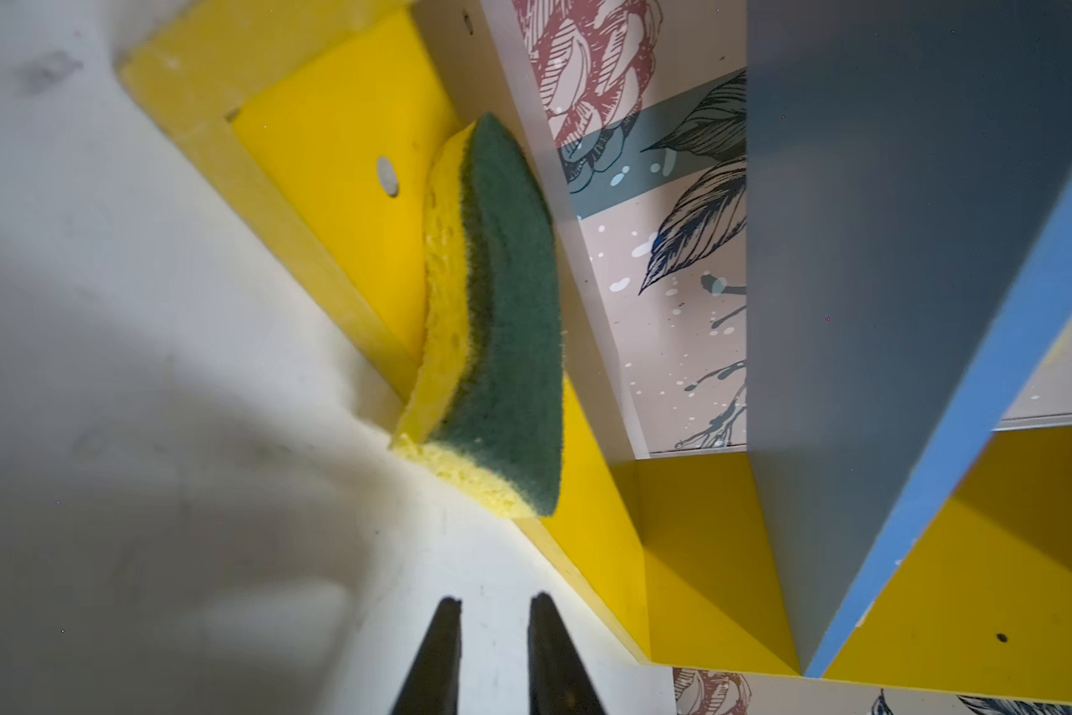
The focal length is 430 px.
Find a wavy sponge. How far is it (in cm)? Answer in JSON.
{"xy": [482, 421], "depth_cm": 10.1}
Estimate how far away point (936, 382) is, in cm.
10.9
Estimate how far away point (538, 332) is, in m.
0.14
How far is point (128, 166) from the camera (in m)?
0.07
